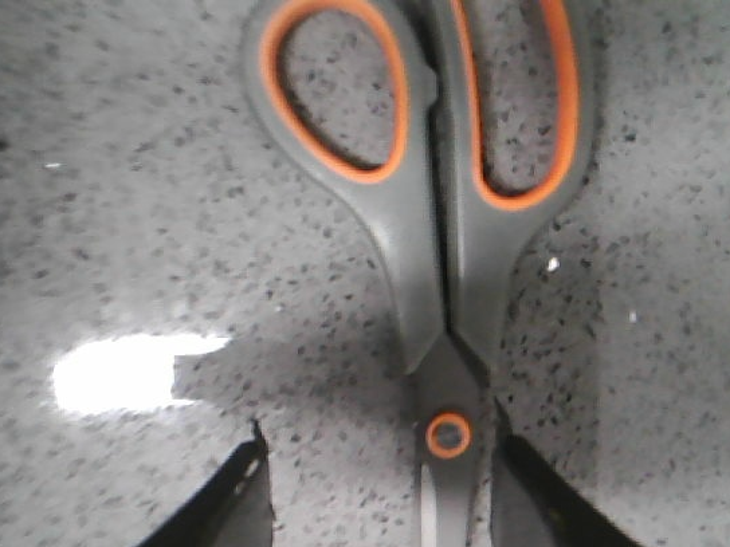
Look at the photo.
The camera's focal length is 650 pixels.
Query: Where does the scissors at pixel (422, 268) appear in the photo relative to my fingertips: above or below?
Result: above
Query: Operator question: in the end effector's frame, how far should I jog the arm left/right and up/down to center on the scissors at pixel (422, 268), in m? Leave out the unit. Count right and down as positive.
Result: (0.01, -0.03)
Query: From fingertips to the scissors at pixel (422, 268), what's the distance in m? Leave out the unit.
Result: 0.05
